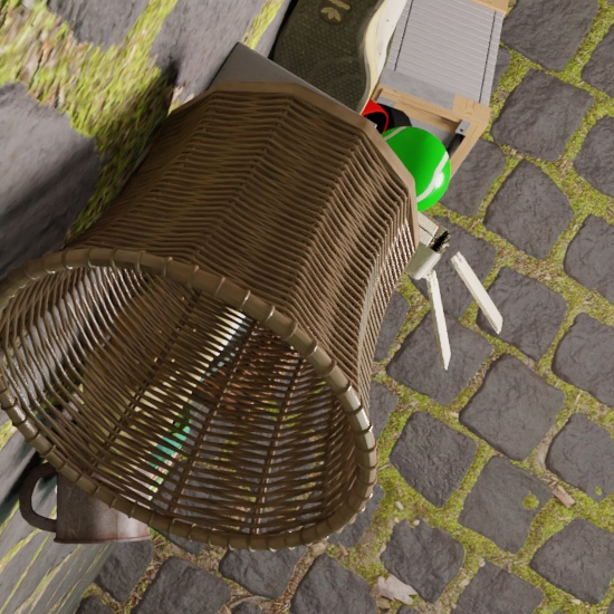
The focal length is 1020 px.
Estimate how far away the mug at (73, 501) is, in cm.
96.2
